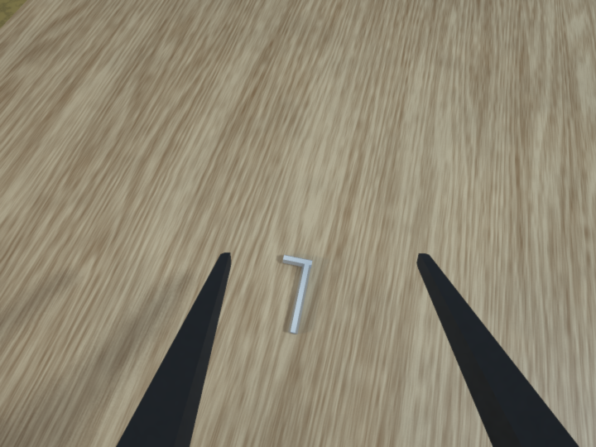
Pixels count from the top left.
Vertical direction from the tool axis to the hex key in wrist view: Down.
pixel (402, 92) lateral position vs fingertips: Right: 8.1 cm.
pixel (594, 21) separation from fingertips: 42.2 cm.
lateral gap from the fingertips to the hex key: Left: 0.8 cm.
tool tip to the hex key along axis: 7.1 cm.
